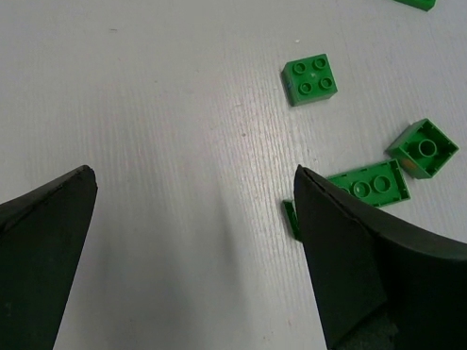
Q1. Sharing only one half of the picture, right or left, which half would mostly leave out the green square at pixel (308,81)?
A1. left

Q2. Moving the green square away from the photo's centre by pushing: which side is the pusher on, right or left?
A2. left

